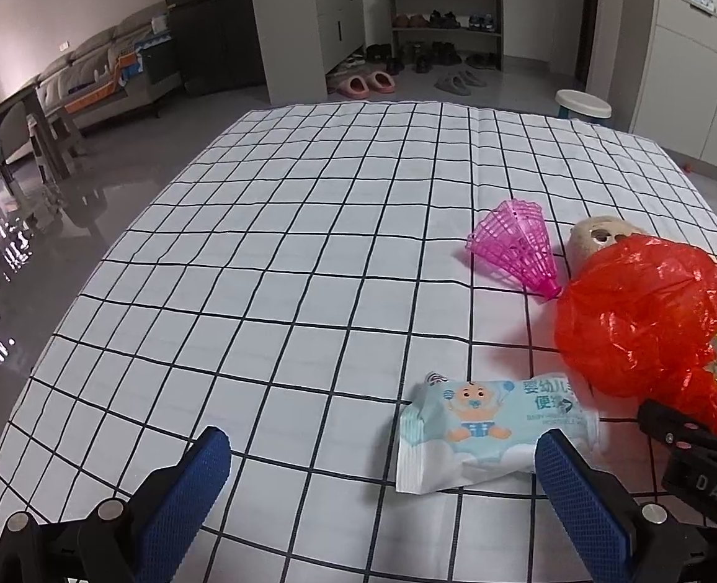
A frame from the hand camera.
Prompt: How long would a straight line from the wipes packet seen at (484, 424) to the point at (213, 110) be? Reply in plain English.
Response: 256.3 centimeters or so.

Prompt: the wipes packet seen at (484, 424) further than 8 centimeters from cam
Return a boolean.
Response: True

Prompt: Work out how far the point at (491, 236) is from the point at (221, 115). Reply in plain English.
Response: The distance is about 228.4 centimeters.

Prompt: What distance separates the point at (306, 417) from the camera? Reply in plain English.
Response: It's roughly 20.2 centimeters from the lens.

Prompt: Find the depth of the point at (491, 236). Reply in plain English.
Response: The point at (491, 236) sits about 24.8 centimeters away.

